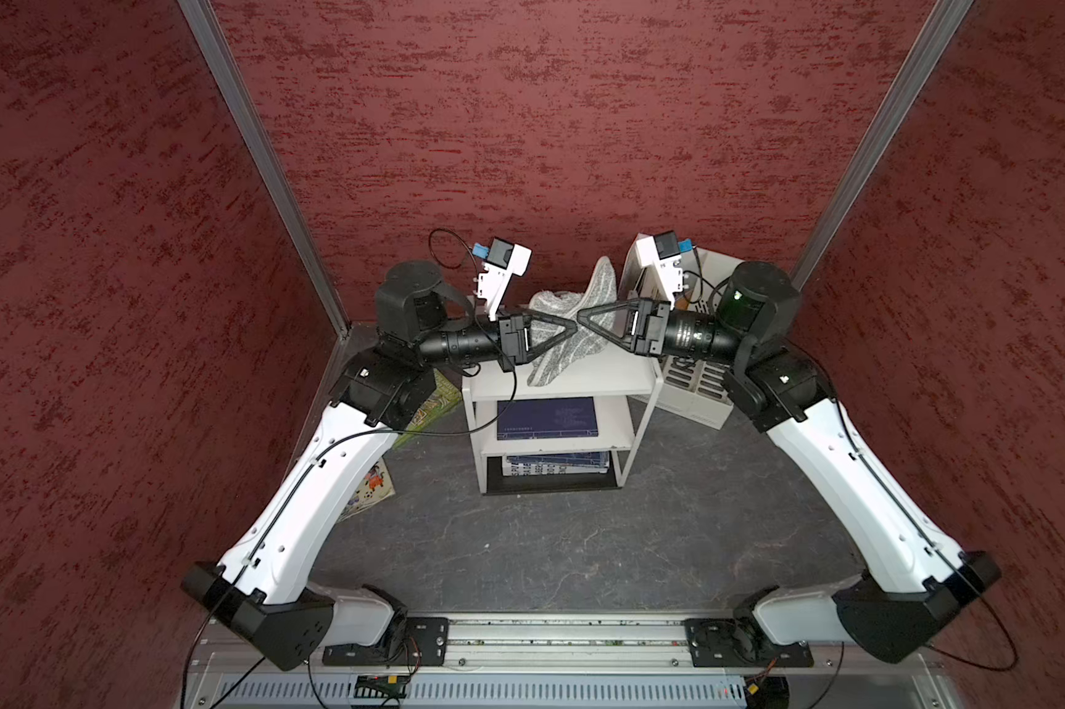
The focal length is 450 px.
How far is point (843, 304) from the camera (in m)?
0.984
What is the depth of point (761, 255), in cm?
110.1
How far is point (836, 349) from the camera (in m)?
1.017
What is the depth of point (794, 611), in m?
0.575
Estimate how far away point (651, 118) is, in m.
0.845
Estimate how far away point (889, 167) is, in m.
0.858
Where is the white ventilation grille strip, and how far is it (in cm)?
(429, 690), 71.5 cm
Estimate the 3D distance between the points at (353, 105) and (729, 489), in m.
1.058
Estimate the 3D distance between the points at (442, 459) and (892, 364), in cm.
91.4
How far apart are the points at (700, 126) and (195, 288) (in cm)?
94.6
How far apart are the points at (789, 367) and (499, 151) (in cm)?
69.5
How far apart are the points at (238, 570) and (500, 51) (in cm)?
83.4
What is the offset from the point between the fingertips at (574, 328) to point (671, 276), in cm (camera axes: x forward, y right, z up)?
-2.0, 11.4, 6.1
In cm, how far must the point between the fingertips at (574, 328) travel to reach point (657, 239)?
14.2
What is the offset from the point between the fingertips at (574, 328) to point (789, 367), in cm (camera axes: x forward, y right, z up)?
-7.8, 22.2, -4.7
